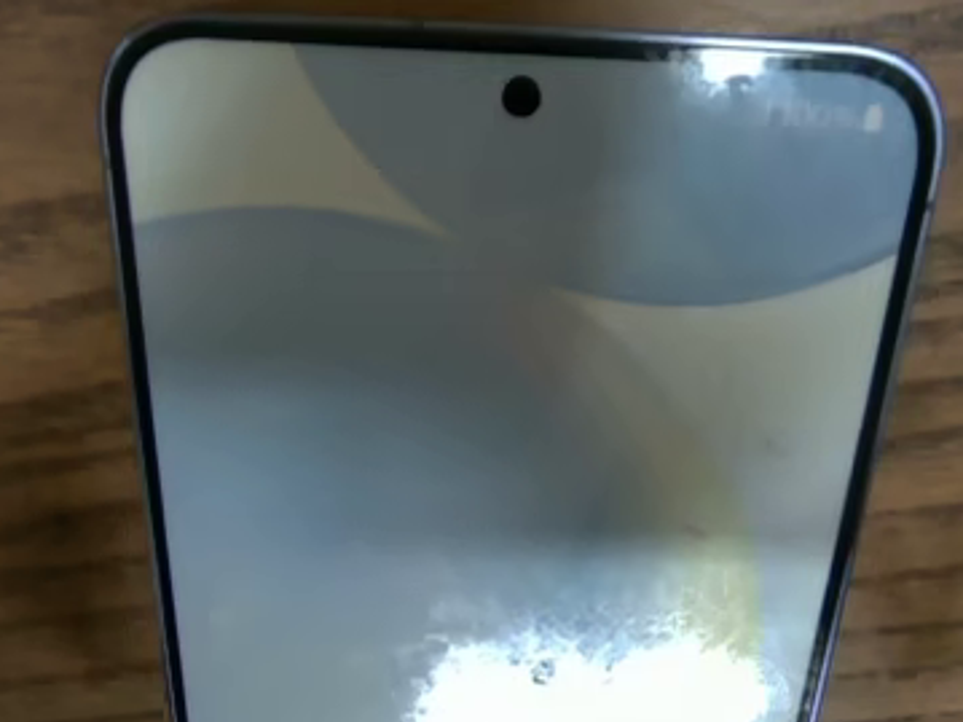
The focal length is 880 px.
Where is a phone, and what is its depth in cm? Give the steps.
Location: (521, 460)
Endpoints: (148, 491), (867, 491)
Span in the image = 867 - 148 = 719 px
Physical span ≈ 7.6 cm
Depth = focal length · physical span / span in the image = 880 · 7.6 / 719 = 9.3 cm
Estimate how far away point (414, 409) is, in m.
0.09
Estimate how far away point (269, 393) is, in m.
0.09
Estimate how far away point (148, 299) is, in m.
0.08
